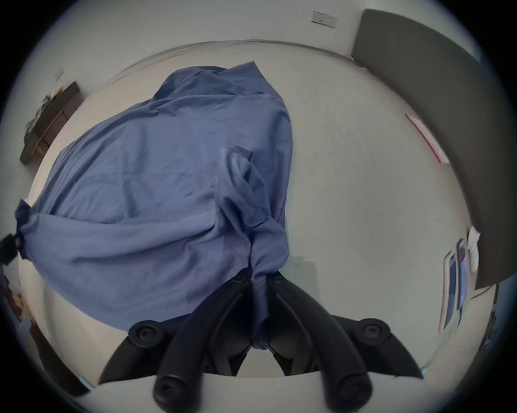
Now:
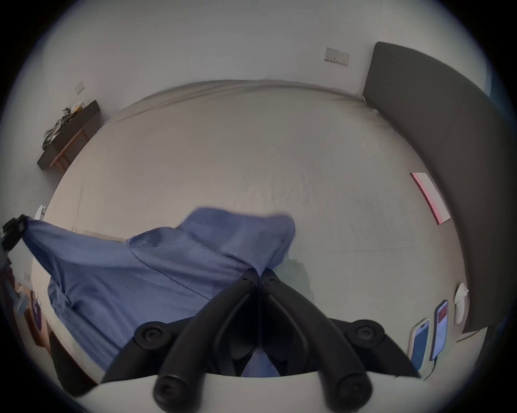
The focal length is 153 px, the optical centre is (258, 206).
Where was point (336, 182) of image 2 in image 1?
[333, 96]
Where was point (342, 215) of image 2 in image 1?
[347, 119]
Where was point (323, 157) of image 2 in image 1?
[316, 81]
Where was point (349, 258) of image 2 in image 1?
[367, 156]
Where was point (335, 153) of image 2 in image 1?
[328, 80]
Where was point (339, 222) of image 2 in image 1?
[345, 123]
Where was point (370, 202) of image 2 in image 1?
[372, 118]
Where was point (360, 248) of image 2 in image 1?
[375, 150]
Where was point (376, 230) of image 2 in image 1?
[385, 140]
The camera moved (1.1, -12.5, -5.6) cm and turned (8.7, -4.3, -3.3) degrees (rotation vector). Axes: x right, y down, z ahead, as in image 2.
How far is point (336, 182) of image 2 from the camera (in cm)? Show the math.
Match in image 1: (333, 96)
Lens distortion: too large to triangulate
Estimated depth ≈ 31.1 cm
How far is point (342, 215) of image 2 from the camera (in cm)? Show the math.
Match in image 1: (347, 119)
Lens distortion: too large to triangulate
Estimated depth ≈ 26.9 cm
